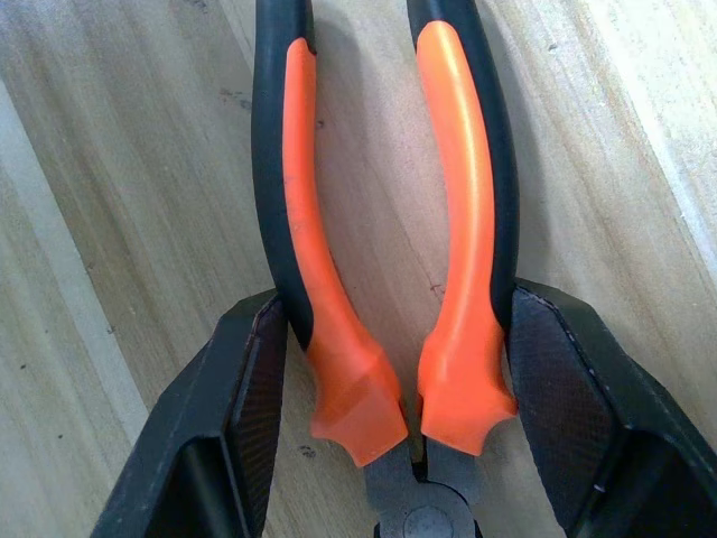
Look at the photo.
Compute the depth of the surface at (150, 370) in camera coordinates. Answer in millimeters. 106
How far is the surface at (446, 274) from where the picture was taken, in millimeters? 104
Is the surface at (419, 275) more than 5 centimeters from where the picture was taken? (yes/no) yes
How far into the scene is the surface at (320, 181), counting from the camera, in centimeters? 10.6
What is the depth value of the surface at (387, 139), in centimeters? 10.6
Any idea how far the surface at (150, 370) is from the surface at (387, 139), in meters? 0.080
